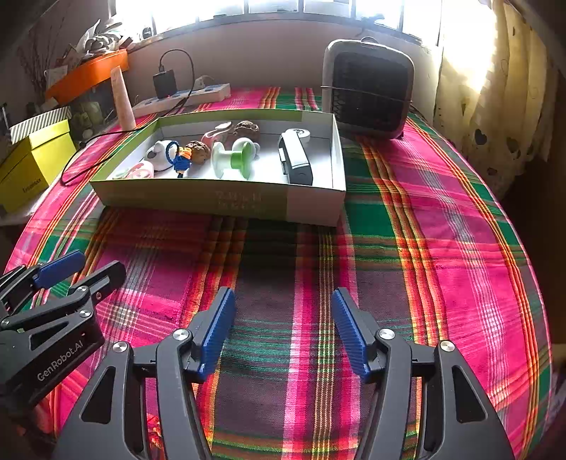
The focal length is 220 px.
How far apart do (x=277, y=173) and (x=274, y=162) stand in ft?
0.060

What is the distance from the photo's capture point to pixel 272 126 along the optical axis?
0.240 meters

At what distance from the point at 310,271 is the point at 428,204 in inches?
5.58

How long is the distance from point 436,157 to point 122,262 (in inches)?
15.51

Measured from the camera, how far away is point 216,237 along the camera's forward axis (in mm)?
152

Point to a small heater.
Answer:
(367, 90)

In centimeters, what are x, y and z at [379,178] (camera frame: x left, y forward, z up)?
(-9.9, 19.9, 5.9)

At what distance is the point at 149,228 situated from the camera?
0.159m

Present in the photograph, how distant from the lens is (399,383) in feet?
0.158

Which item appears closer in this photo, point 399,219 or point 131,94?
point 399,219

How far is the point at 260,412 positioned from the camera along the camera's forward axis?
8.4 centimetres

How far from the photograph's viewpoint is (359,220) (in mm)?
162

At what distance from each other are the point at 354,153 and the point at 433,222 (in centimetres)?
11.8

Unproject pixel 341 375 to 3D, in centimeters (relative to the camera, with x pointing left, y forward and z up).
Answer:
(-3.2, 9.6, -7.3)

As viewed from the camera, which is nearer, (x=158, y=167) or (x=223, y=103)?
(x=158, y=167)

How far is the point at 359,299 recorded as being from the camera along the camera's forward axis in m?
0.123

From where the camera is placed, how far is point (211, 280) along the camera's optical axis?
13.2cm

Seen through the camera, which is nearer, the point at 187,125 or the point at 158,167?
the point at 158,167
